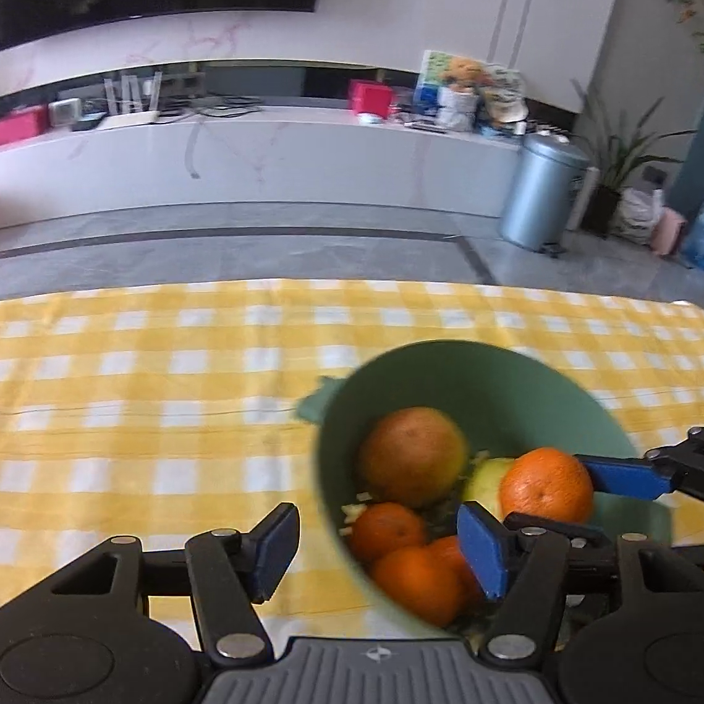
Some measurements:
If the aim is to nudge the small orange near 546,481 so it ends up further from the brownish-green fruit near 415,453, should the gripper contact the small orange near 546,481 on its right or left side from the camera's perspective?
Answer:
Left
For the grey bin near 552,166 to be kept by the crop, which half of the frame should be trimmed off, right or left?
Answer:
Left
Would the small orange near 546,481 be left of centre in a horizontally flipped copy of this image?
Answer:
Yes
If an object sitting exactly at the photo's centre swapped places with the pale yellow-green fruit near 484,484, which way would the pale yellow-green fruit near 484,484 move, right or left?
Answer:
Left
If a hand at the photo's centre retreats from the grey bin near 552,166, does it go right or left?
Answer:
Left
